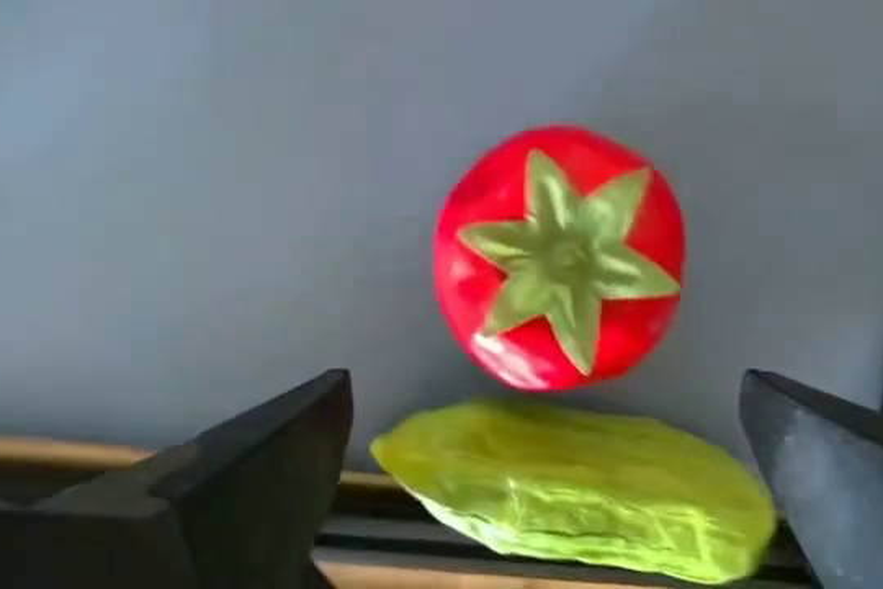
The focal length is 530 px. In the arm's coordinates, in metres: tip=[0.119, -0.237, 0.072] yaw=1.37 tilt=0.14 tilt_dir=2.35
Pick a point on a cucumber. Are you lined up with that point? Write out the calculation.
Cucumber: at (571, 486)
Going straight down, the gripper lands at: (543, 373)
Offset right in the picture ≈ 0.012 m
Offset up in the picture ≈ -0.042 m
Picture right, in the arm's axes = (cos(yaw), sin(yaw)) = (cos(1.37), sin(1.37)) = (0.199, 0.980)
Picture up, in the arm's axes = (-sin(yaw), cos(yaw)) = (-0.980, 0.199)
Move = offset right × picture right + offset up × picture up = 0.012 × (0.199, 0.980) + (-0.042) × (-0.980, 0.199) = (0.044, 0.003) m
Target = tip + move = (0.119, -0.237) + (0.044, 0.003) = (0.163, -0.234) m
Length of the move = √(0.044² + 0.003²) = 0.044 m
Lined up (within 0.02 m)? 0.044 ≥ 0.02, so no
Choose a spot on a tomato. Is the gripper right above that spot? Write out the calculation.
Tomato: at (558, 259)
Going straight down, the gripper lands at: (543, 373)
Offset right in the picture ≈ 0.003 m
Offset up in the picture ≈ 0.025 m
Picture right, in the arm's axes = (cos(yaw), sin(yaw)) = (cos(1.37), sin(1.37)) = (0.199, 0.980)
Picture up, in the arm's axes = (-sin(yaw), cos(yaw)) = (-0.980, 0.199)
Move = offset right × picture right + offset up × picture up = 0.003 × (0.199, 0.980) + 0.025 × (-0.980, 0.199) = (-0.024, 0.008) m
Target = tip + move = (0.119, -0.237) + (-0.024, 0.008) = (0.095, -0.229) m
Length of the move = √((-0.024)² + 0.008²) = 0.025 m
Lined up (within 0.02 m)? 0.025 ≥ 0.02, so no
